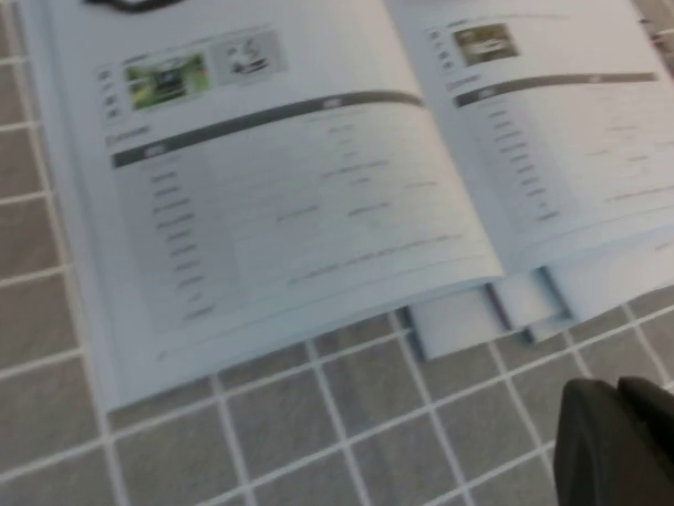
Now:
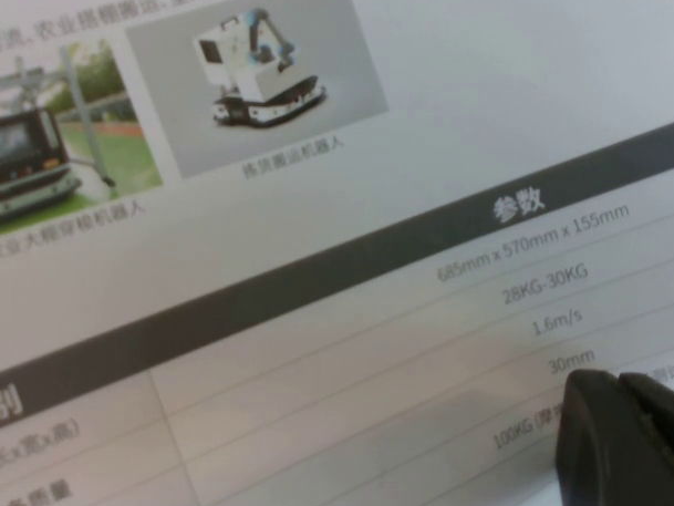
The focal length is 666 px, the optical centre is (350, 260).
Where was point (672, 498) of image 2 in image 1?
on the gripper
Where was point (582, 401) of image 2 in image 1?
on the gripper
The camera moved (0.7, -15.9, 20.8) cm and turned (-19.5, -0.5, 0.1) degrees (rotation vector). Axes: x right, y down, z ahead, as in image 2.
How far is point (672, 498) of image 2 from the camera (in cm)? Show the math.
Match in image 1: it moves with the camera, so can't triangulate
Depth ≈ 7.5 cm
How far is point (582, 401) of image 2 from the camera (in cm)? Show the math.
Match in image 1: it moves with the camera, so can't triangulate
Depth ≈ 10.2 cm
